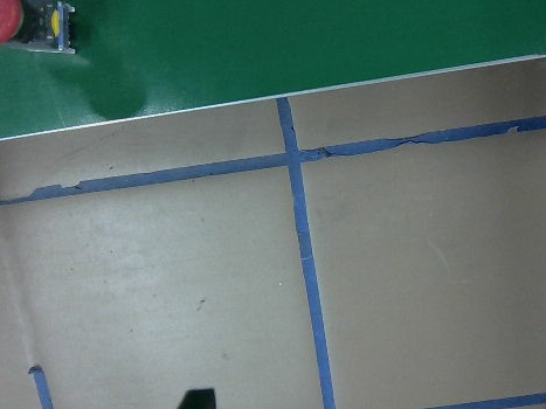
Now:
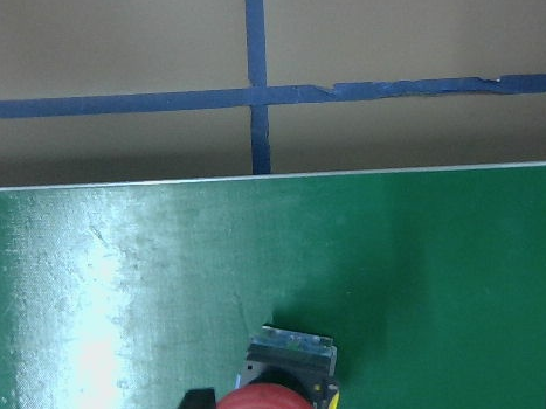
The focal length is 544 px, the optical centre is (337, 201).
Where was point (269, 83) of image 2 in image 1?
out of view
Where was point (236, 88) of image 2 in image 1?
out of view
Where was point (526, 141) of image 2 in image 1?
out of view
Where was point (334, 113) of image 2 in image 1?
out of view
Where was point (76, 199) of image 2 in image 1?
out of view
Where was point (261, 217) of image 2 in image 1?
out of view
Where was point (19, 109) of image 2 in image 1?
out of view
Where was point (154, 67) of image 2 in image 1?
out of view
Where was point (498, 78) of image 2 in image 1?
out of view
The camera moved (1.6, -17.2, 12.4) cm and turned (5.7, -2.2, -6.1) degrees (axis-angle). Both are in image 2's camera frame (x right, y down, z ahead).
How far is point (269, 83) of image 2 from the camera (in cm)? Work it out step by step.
Same point in image 1: out of view, so can't triangulate
Depth by eye ≈ 29.8 cm
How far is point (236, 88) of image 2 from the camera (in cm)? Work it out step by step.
Same point in image 1: out of view, so can't triangulate
Depth by eye ≈ 29.9 cm
